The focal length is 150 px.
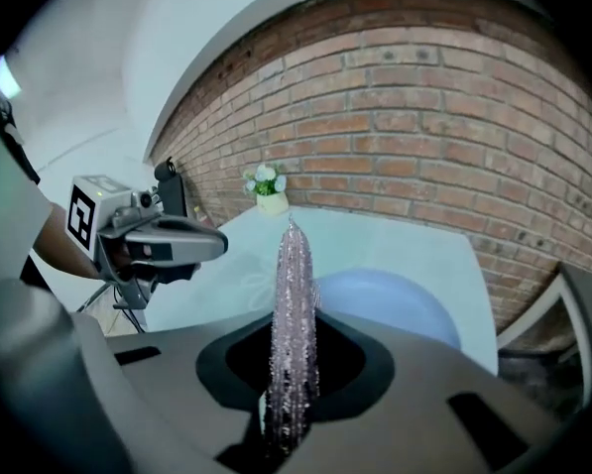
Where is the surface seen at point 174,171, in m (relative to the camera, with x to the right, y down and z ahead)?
(-1.017, -0.544, 0.993)

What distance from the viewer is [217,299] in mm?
274

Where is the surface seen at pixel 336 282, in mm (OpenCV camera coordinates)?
(74, 83, 263)

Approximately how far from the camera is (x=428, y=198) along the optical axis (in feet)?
1.064

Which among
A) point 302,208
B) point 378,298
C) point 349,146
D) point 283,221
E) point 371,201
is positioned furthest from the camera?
point 302,208

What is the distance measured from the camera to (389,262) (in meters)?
0.281

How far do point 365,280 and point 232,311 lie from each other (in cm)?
24.8

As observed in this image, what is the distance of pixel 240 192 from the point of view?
0.769 metres

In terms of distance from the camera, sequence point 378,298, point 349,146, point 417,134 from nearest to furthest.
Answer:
point 378,298 → point 417,134 → point 349,146

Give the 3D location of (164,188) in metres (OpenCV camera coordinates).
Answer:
(-1.185, -0.426, 1.065)

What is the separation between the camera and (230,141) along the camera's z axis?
1.986ft

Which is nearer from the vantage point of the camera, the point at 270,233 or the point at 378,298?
the point at 378,298

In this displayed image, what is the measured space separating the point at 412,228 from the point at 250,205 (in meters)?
0.721

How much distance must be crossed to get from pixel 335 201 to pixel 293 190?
17.6 centimetres

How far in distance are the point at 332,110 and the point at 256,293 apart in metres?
0.501

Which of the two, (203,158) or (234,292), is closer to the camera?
(234,292)

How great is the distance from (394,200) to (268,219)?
41.7 centimetres

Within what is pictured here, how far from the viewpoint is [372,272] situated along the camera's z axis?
0.258 metres

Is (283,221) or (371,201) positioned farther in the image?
(283,221)

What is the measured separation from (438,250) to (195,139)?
1.246 m

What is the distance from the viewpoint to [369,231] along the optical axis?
1.250 ft

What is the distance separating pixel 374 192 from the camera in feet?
1.345

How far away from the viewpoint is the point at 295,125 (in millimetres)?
421
